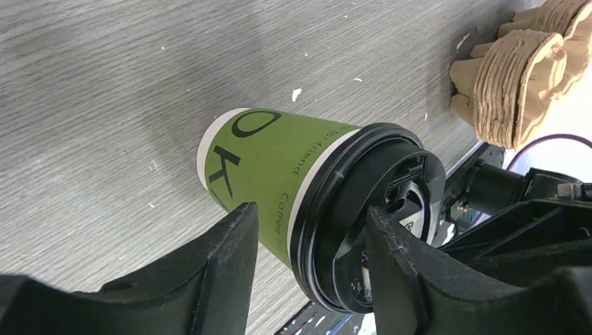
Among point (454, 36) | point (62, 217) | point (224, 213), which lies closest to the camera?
point (62, 217)

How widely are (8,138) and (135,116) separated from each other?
53mm

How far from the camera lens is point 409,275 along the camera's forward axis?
0.079m

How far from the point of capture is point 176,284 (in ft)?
0.242

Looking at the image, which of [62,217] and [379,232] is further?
[62,217]

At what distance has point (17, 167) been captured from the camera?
6.93 inches

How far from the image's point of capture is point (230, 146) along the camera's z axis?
0.207 metres

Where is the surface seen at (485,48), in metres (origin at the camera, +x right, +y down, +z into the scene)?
(0.200, -0.125, 0.403)

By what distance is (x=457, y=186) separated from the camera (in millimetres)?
490

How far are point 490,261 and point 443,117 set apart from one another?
0.303 metres

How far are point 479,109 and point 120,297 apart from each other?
0.382 meters

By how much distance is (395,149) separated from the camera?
0.523 feet

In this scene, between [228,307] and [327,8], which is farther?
[327,8]

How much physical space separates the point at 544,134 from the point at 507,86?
1.573 feet

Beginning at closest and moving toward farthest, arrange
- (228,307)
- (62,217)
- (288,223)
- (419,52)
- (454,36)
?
(228,307), (288,223), (62,217), (419,52), (454,36)

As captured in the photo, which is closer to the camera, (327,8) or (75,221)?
(75,221)

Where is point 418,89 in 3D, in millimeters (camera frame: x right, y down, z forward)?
(118, -75, 374)

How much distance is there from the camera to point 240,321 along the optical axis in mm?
114

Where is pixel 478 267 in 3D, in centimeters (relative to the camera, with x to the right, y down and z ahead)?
(7.1, 3.9, 15.0)

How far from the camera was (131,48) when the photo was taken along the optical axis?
0.627 feet

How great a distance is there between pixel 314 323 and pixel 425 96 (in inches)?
9.71

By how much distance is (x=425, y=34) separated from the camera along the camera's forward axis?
1.154 ft
